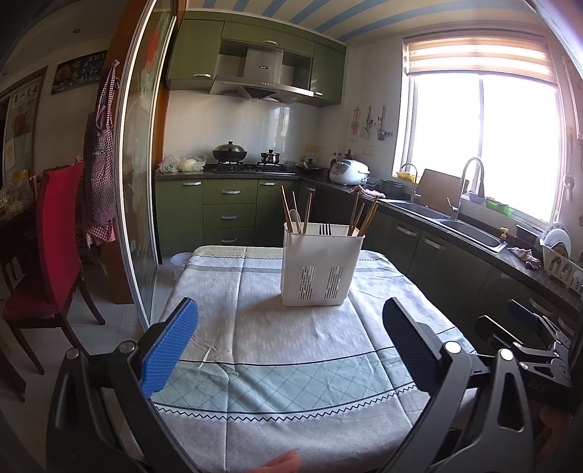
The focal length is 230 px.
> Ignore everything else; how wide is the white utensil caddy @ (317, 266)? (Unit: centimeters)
14.0 cm
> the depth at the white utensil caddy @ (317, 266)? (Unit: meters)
It's about 0.404 m away.
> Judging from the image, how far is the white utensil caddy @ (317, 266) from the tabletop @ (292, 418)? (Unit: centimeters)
The distance is about 26.3 cm.
